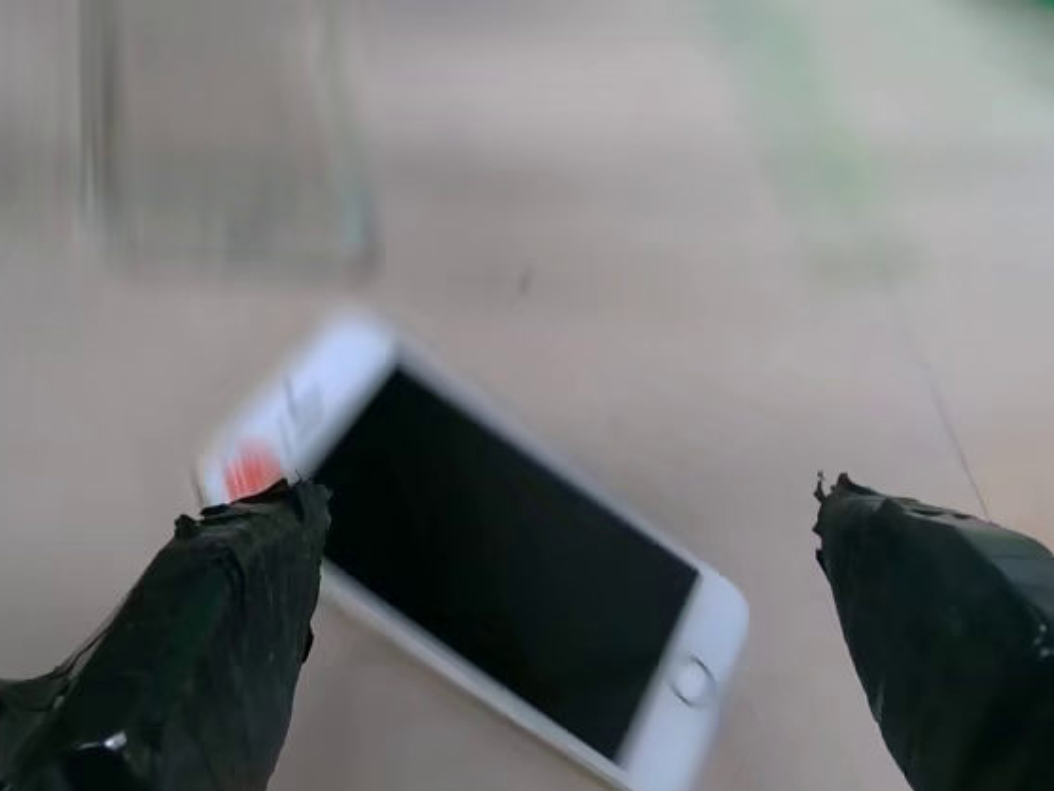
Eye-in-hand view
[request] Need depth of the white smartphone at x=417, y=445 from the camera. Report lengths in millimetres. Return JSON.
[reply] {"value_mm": 159}
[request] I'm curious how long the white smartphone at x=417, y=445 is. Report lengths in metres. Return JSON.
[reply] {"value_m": 0.118}
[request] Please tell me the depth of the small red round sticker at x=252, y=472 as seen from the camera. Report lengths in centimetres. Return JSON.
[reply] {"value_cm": 14.8}
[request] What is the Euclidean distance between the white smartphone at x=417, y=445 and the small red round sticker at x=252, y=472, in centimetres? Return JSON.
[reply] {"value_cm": 3.4}
